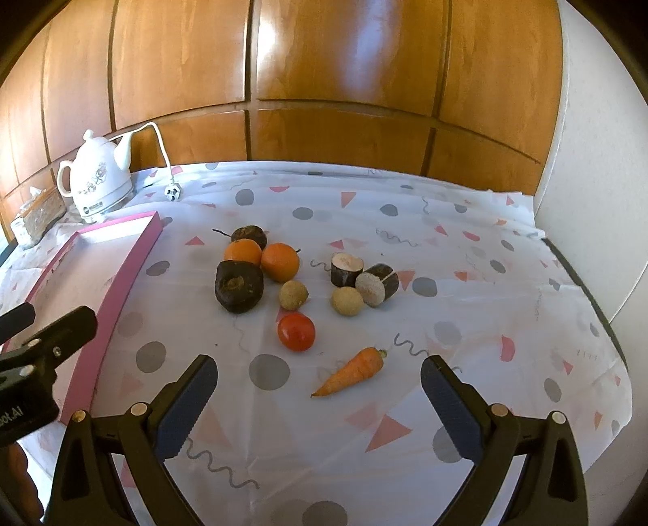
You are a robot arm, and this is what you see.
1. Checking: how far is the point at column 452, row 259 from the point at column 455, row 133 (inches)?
That's roughly 13.5 in.
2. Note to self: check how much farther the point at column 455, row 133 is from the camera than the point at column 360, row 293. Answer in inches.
by 7.1 in
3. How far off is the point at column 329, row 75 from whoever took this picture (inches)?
I'd say 14.2 in.
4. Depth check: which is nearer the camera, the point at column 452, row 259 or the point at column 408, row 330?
The point at column 408, row 330, it seems.
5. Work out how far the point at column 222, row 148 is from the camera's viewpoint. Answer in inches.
That's 18.2 in.
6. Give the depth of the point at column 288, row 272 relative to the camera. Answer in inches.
I'd say 9.4 in.
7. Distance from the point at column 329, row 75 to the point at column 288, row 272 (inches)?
Close to 16.3 in.
